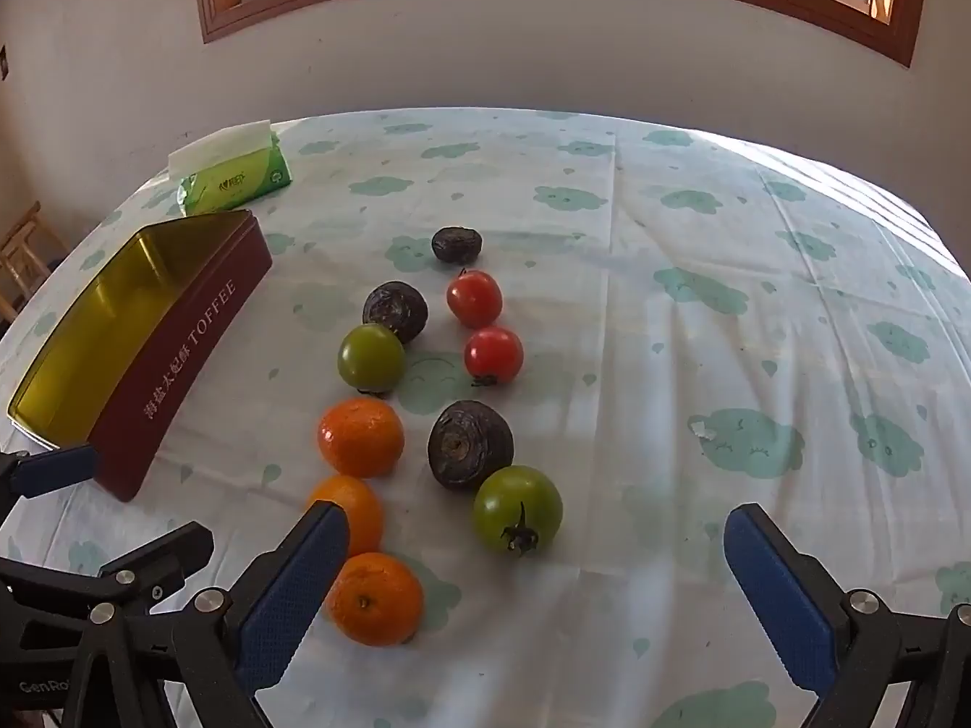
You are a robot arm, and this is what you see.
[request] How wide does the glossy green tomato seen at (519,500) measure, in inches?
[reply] 1.4
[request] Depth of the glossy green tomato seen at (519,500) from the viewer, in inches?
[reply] 6.4
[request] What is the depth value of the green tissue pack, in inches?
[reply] 14.3
